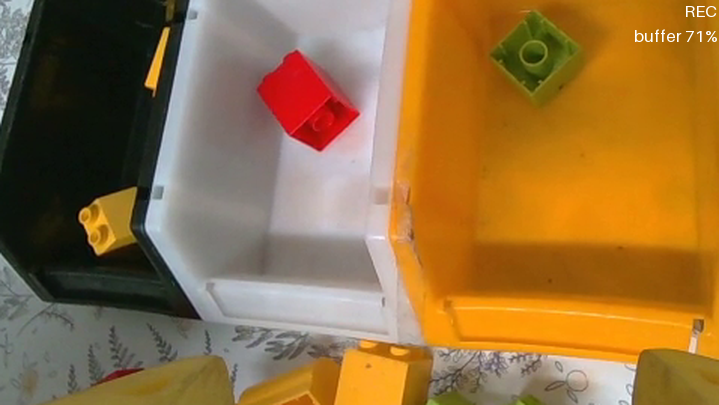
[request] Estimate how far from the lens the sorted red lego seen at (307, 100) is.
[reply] 302 mm
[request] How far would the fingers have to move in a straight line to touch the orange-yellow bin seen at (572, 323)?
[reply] 141 mm
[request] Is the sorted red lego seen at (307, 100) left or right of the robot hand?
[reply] left
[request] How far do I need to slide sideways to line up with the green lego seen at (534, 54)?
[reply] right by 53 mm
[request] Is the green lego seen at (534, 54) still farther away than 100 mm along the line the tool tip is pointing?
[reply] yep
